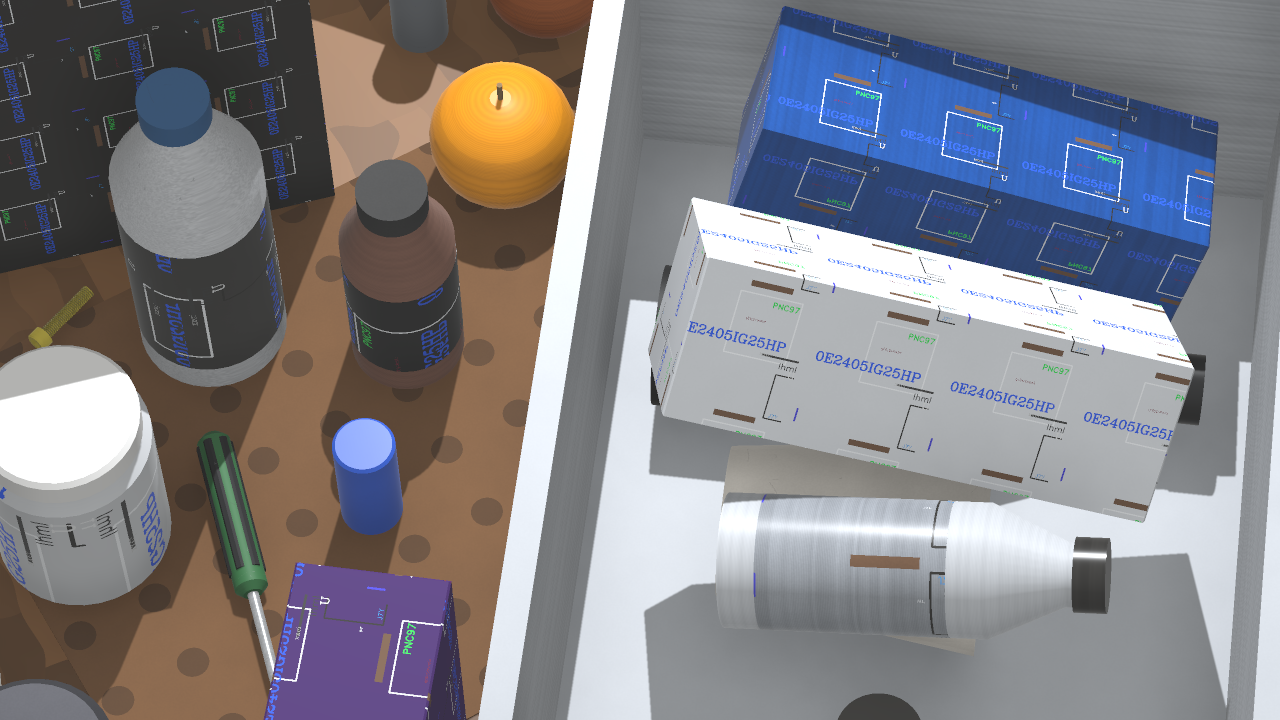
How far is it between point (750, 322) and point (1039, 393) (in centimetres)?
12.0

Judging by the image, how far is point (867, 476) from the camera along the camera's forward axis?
1898 mm

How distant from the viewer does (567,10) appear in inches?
81.68

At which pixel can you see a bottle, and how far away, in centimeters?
[897,567], 183.1 centimeters

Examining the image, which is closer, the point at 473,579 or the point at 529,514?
the point at 529,514

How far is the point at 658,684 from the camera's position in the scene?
194.3cm

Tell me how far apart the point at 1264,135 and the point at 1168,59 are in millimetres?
68

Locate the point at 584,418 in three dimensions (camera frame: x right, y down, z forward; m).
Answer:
(-0.023, 0.024, 1.927)

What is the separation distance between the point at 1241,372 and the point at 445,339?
0.343 m

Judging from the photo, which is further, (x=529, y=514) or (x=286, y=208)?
(x=286, y=208)

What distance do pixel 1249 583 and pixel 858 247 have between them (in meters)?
0.205

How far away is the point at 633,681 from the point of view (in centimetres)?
194.4

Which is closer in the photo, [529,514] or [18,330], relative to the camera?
[529,514]

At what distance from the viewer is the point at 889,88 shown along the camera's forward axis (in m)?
1.946

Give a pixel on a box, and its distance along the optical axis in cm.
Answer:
(918, 361), 183.8 cm

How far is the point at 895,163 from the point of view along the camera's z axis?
6.302 ft

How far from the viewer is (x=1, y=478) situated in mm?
1889

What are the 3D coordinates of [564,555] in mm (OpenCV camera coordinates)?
(-31, 79, 1900)

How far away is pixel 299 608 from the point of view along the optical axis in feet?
5.321
